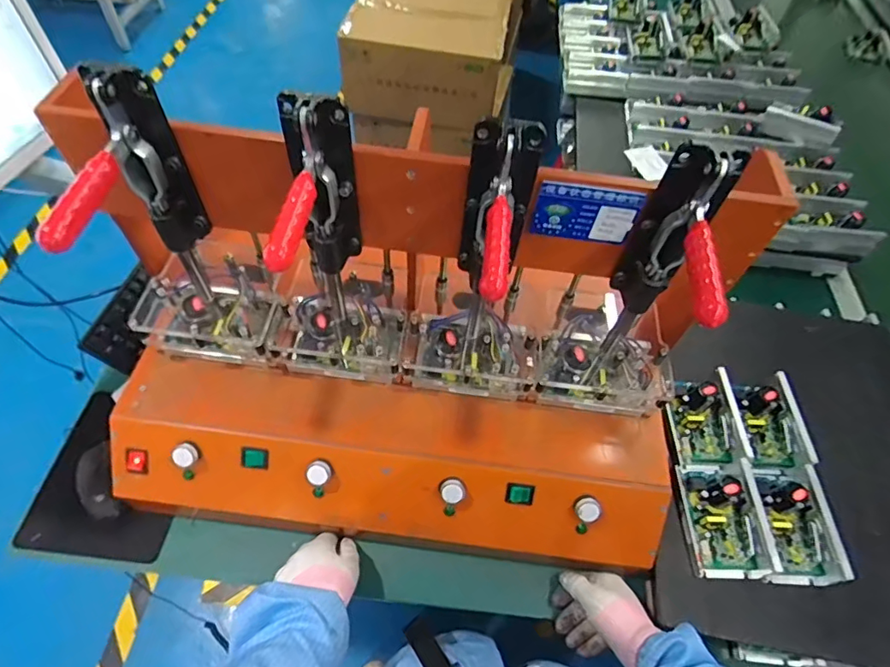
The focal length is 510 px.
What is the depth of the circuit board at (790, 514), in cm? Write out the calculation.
Edges: (742, 458), (852, 579)
Real size: about 19.4 cm
Size in pixels = sqrt((852 - 742)^2 + (579 - 458)^2) = 164 px
Distance = focal length * real size / size in pixels = 510 * 19.4 / 164 = 60.3 cm
